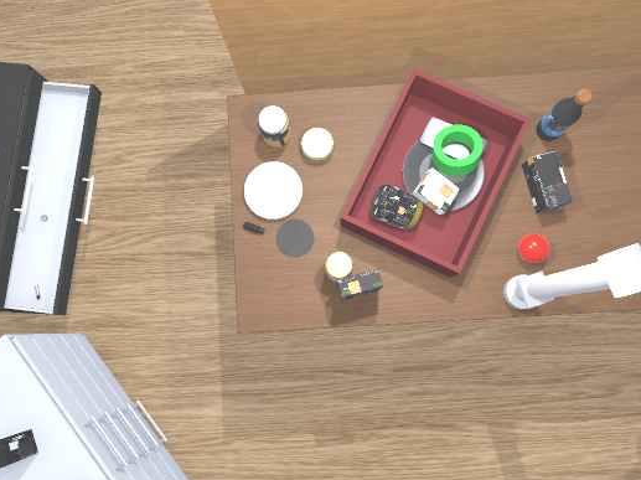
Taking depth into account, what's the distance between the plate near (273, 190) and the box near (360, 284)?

0.37 meters

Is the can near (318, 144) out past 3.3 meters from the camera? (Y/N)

N

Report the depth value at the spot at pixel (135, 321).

2.18 meters

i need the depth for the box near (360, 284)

1.37 meters

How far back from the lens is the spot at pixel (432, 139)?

1.55 meters

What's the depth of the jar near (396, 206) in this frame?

1.45 meters

